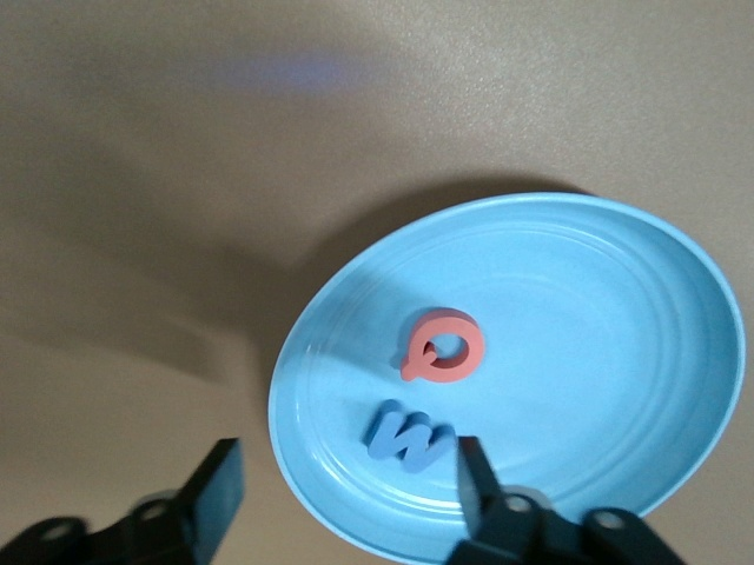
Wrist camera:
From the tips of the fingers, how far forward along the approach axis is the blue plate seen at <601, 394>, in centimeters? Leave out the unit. 4.3
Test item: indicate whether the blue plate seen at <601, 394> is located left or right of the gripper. right
